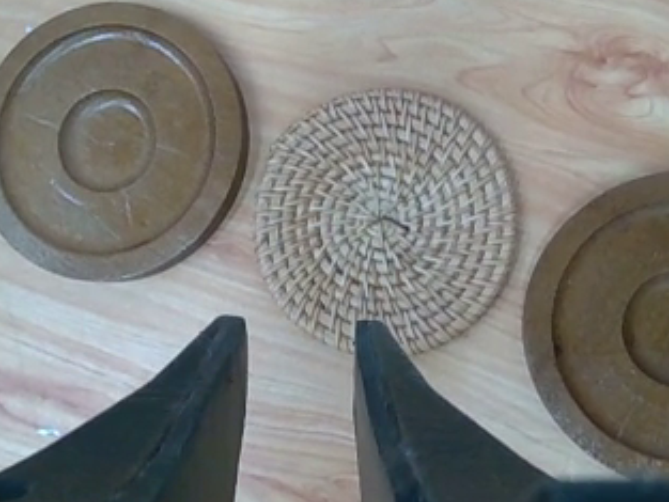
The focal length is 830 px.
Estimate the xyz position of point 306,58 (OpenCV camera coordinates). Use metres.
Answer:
(-0.011, -0.075, 0.322)

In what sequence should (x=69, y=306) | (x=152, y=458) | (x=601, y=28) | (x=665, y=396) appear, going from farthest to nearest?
(x=69, y=306) > (x=601, y=28) > (x=665, y=396) > (x=152, y=458)

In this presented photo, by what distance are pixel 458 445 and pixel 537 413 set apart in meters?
0.22

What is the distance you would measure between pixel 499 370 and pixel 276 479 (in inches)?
3.59

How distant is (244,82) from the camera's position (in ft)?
1.06

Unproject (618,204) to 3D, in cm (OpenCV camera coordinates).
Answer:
(10.0, -1.7, 29.1)

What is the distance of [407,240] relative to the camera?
0.30m

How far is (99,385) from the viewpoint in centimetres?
32.3

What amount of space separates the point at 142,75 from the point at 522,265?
6.39 inches

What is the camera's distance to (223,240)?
32.0cm

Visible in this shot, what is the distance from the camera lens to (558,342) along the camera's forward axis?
292 mm

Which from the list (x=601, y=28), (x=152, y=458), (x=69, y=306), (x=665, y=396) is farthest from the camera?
(x=69, y=306)

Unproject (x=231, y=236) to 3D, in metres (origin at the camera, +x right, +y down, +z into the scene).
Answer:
(-0.039, -0.006, 0.320)

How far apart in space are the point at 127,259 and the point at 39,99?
76 mm

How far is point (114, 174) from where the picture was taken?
0.32 meters

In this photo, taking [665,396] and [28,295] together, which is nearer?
[665,396]

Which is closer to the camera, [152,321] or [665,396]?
[665,396]

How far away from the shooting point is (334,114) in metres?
0.31

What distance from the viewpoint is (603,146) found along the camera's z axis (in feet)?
0.99

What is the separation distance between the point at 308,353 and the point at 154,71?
124 mm

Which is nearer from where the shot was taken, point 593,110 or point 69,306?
point 593,110

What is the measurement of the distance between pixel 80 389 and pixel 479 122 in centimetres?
18.4

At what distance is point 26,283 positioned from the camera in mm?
331
